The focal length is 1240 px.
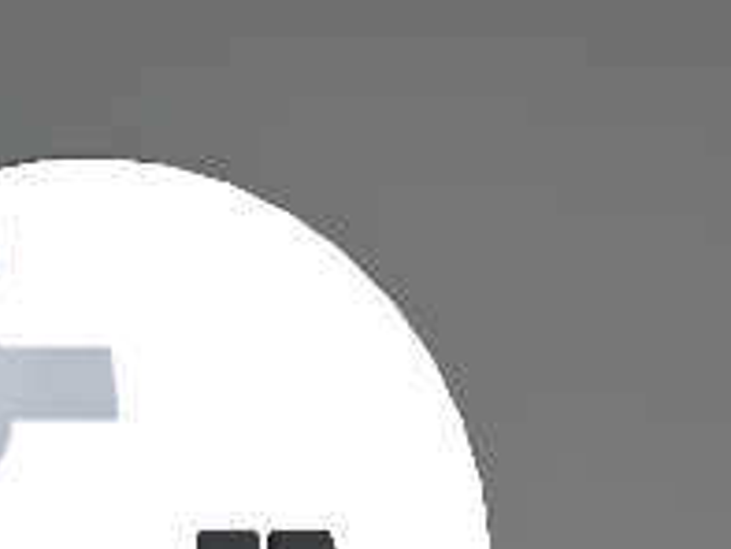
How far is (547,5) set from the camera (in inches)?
18.51

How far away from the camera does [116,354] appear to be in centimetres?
40.4

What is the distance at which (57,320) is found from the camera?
1.323 ft

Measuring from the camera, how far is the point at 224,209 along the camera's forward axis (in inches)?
16.17

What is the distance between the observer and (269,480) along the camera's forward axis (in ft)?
1.325

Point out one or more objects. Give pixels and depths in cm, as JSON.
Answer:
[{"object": "plate", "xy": [50, 502], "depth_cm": 38.9}]
